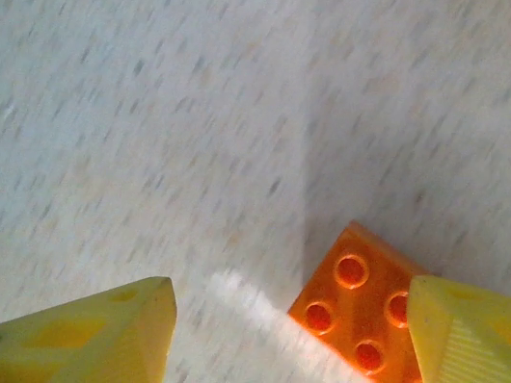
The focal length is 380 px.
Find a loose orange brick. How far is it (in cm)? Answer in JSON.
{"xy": [361, 306], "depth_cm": 10.3}
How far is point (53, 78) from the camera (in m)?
0.161
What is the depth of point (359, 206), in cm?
12.3
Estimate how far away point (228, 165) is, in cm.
13.7
